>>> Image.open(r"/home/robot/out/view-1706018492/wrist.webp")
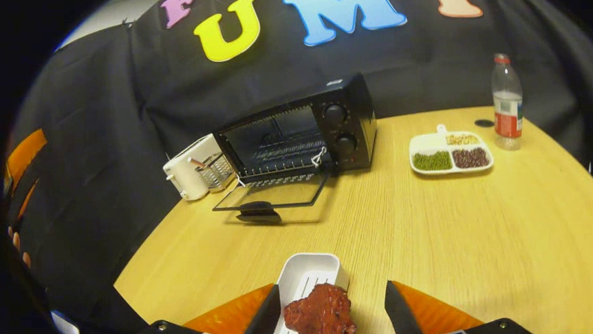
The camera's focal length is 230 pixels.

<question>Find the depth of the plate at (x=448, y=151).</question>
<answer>32.5 centimeters</answer>
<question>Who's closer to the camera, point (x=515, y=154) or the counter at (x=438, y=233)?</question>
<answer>the counter at (x=438, y=233)</answer>
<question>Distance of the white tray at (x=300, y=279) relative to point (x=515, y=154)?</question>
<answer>42.9 centimeters</answer>
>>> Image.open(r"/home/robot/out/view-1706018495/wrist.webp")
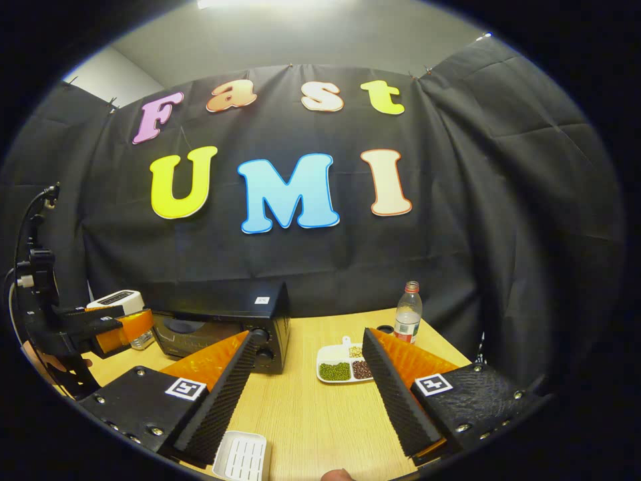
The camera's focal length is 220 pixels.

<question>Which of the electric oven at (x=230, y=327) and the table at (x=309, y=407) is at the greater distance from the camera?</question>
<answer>the electric oven</answer>
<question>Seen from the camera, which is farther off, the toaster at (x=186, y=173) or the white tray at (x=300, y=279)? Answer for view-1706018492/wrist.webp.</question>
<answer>the toaster</answer>
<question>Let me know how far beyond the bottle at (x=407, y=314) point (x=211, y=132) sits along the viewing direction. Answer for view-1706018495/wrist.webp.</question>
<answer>30.0 centimeters</answer>
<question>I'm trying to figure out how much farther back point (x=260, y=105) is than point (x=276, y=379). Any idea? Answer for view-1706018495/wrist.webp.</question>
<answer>35.5 centimeters</answer>
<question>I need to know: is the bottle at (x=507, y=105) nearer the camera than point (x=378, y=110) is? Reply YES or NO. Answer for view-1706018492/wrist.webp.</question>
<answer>YES</answer>
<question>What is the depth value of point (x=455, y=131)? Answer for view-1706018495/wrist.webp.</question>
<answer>74.6 centimeters</answer>
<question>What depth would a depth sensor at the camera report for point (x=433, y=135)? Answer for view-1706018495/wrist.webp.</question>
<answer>79.0 centimeters</answer>
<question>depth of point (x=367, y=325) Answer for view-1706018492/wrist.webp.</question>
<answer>15.5 centimeters</answer>
